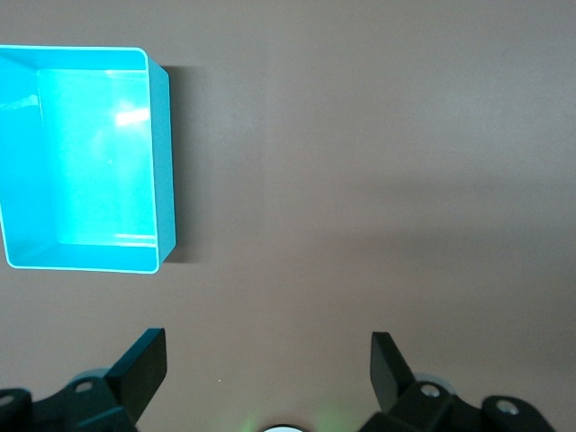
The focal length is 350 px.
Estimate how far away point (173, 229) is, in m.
0.606
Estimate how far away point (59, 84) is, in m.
0.574
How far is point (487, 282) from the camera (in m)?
0.622
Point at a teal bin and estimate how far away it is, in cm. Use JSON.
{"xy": [86, 189], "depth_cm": 61.1}
